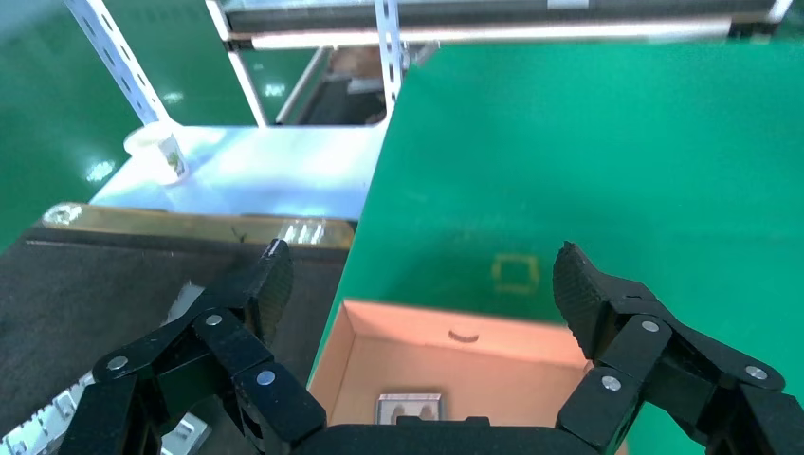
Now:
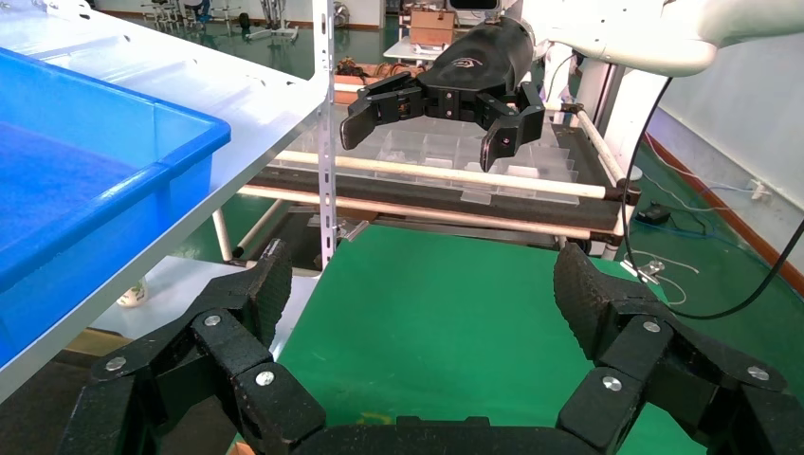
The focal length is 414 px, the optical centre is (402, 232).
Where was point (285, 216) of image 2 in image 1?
[321, 85]
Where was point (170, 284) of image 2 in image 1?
[210, 156]
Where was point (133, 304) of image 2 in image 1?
[174, 181]
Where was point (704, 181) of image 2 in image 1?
out of view
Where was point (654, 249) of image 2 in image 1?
hidden
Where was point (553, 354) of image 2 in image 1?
[743, 159]
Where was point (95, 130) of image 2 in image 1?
out of view
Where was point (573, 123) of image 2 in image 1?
out of view
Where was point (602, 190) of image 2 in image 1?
out of view
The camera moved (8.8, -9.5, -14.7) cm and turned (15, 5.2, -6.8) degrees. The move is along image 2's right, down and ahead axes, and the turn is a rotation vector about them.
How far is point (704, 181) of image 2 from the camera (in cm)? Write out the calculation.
Match in image 1: out of view, so can't triangulate
Estimated depth ~ 278.1 cm
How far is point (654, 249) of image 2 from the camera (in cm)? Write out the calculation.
Match in image 1: hidden, so can't triangulate
Estimated depth ~ 225.3 cm
